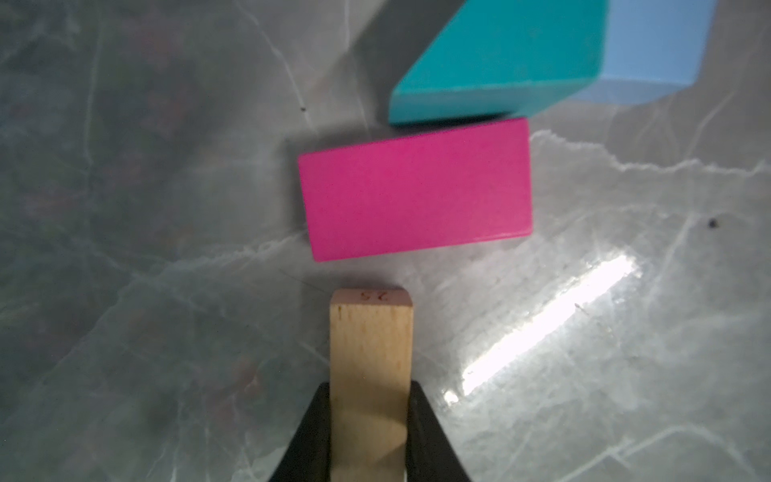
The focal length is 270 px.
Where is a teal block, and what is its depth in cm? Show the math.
Location: (515, 54)
Opposite edges: (415, 63), (602, 52)
Size in pixels = √((602 - 415)² + (63 - 52)²) = 187 px
Real size ≈ 3.6 cm
Depth = focal length · real size / size in pixels = 270 · 3.6 / 187 = 5.2 cm
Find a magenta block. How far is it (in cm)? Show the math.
Location: (435, 189)
Opposite edges: (305, 209), (529, 175)
Size in pixels = √((529 - 305)² + (209 - 175)²) = 227 px
Real size ≈ 6.0 cm
Depth = focal length · real size / size in pixels = 270 · 6.0 / 227 = 7.1 cm
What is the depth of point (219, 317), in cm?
9.9
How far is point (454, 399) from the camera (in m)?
0.096
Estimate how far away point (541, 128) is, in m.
0.081
